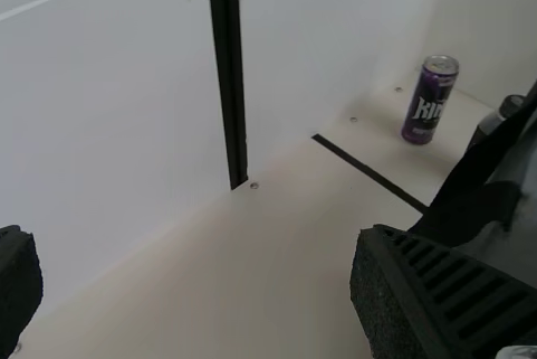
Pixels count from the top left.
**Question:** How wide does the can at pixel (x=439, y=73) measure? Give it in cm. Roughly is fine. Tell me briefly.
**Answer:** Just about 5 centimetres.

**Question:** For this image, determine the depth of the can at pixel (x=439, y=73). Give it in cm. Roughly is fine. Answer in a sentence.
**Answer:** That's 68 centimetres.

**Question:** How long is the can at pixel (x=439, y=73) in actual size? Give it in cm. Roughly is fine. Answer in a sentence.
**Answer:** That's around 15 centimetres.

